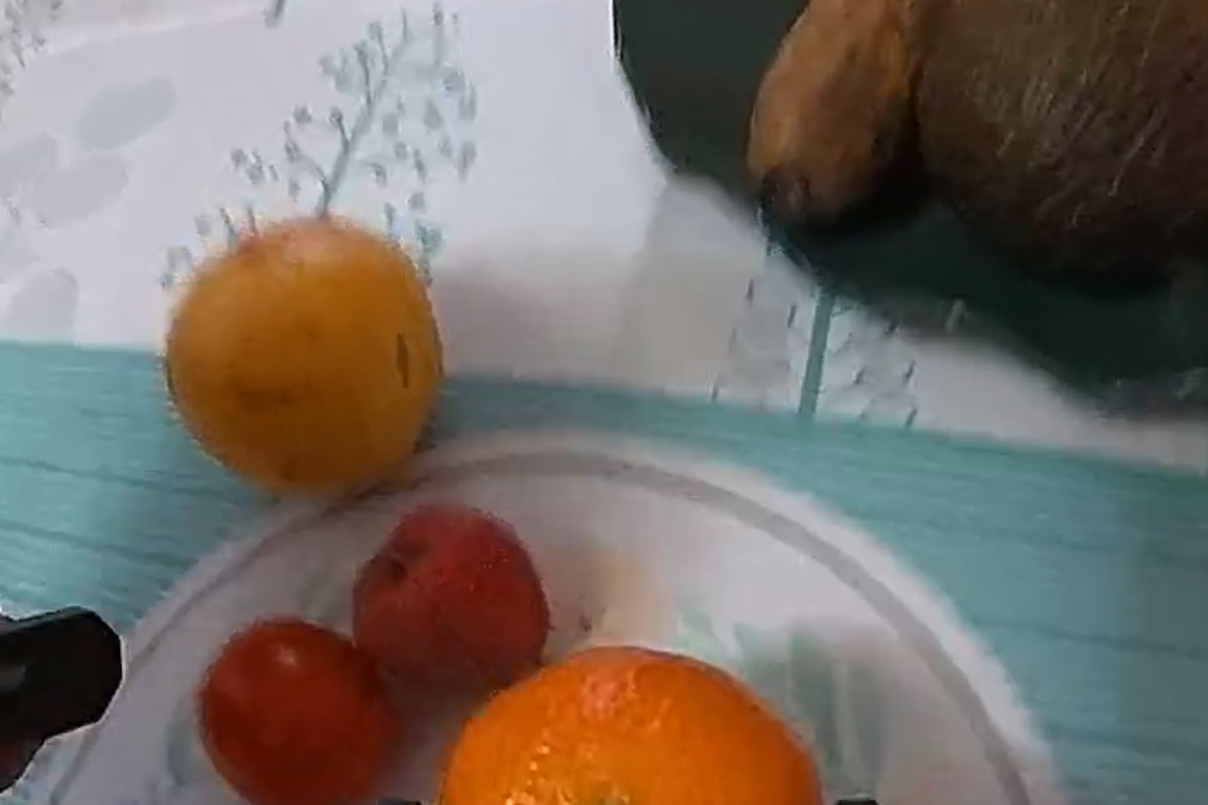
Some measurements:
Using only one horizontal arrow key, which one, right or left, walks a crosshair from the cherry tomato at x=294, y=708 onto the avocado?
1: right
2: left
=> 1
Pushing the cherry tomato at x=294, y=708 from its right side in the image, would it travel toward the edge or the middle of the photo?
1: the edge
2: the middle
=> 1
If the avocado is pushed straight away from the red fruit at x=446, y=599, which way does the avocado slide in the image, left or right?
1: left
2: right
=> 2
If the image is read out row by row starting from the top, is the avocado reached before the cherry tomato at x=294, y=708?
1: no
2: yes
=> 2
